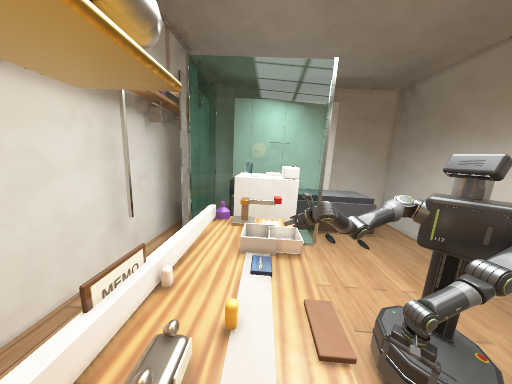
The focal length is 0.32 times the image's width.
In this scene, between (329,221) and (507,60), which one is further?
(507,60)

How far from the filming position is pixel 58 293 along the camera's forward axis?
1413 millimetres

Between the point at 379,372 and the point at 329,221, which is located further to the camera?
the point at 379,372

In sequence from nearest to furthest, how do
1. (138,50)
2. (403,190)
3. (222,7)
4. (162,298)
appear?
(138,50) < (162,298) < (222,7) < (403,190)

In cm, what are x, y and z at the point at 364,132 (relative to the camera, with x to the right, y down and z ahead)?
(227.2, -124.6, 378.3)

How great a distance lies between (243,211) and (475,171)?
3.862 feet

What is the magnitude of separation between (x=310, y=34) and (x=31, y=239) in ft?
10.568

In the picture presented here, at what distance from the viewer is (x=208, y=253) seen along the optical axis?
89.1 centimetres

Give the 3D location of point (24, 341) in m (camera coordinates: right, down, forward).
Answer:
(-1.476, 0.953, 1.152)

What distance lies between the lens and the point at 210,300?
23.71 inches

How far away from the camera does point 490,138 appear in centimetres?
214.0

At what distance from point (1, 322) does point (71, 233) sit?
1.952 ft

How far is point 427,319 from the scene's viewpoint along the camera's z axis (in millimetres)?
539

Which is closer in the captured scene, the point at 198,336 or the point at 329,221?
the point at 198,336

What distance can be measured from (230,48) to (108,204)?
2499 mm

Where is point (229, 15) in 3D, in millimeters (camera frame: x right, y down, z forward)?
(-282, -1879, 1923)

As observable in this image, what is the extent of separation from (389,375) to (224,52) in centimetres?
363.3

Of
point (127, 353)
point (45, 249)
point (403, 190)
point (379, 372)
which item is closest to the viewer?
point (127, 353)

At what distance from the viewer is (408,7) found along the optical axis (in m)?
1.712

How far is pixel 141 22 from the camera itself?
21.5cm

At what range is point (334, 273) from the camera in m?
2.026

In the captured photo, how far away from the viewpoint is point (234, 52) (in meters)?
2.599

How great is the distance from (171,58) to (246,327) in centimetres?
281.2
